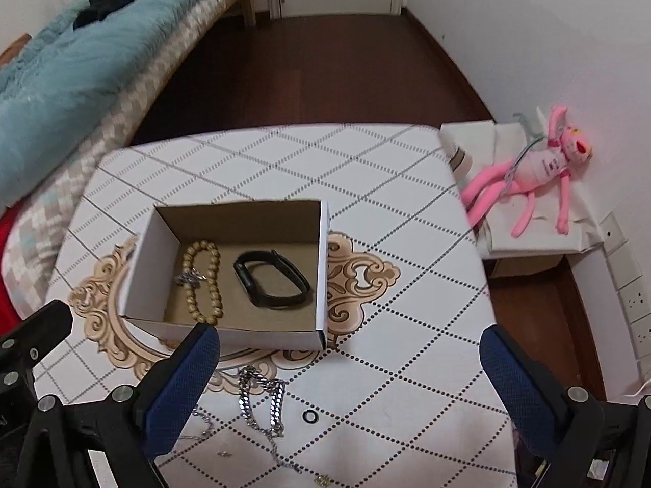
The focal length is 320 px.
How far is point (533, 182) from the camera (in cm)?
68.9
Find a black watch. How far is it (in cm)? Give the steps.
Position in the image: (281, 264)
Endpoints: (246, 292), (295, 266)
Apparent span = √((295 − 246)² + (292 − 266)²) = 55 px
Real span ≈ 5.3 cm
Depth = focal length × real span / apparent span = 320 × 5.3 / 55 = 30.8 cm
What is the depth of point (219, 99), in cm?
123.6
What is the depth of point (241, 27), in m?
1.732
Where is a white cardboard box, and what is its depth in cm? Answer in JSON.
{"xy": [293, 229], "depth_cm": 31.2}
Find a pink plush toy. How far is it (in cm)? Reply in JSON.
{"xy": [568, 146], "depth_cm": 59.2}
